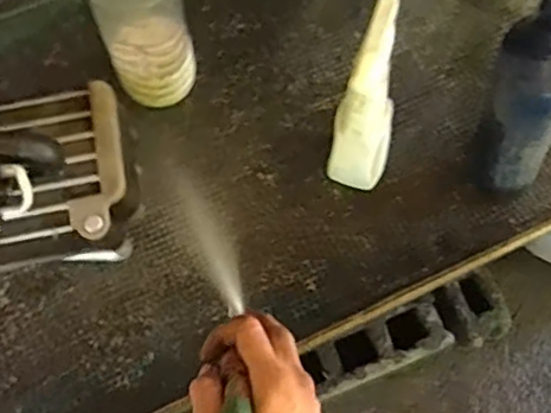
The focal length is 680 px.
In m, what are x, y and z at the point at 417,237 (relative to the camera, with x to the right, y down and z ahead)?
(0.158, 0.035, 0.746)

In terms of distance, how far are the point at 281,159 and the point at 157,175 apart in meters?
0.143

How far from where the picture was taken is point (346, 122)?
667 millimetres

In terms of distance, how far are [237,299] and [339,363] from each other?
70.7 cm

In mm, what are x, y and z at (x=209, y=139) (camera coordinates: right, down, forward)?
(-78, -79, 812)

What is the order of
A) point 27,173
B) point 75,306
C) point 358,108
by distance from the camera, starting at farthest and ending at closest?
point 75,306 → point 358,108 → point 27,173

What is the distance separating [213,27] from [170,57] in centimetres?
14.9

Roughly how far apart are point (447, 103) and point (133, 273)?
0.412m

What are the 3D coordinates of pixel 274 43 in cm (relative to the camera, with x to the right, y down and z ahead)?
(-0.1, -20.3, 85.9)

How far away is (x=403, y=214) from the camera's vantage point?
2.488 feet

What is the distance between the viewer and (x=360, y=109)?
0.651m

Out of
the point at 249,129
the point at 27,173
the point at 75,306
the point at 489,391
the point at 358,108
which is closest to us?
the point at 27,173

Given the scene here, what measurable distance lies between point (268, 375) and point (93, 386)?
0.299 meters

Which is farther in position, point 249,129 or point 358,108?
point 249,129

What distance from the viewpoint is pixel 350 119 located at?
2.167ft

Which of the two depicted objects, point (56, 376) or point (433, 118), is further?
point (433, 118)

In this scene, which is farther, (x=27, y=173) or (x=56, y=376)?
(x=56, y=376)

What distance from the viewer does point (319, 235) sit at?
75.7 centimetres

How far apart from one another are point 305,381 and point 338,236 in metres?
0.300

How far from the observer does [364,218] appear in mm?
761

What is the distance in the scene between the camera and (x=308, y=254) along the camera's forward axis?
746 millimetres

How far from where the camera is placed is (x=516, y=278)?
1.518 metres

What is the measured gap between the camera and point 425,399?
1389mm
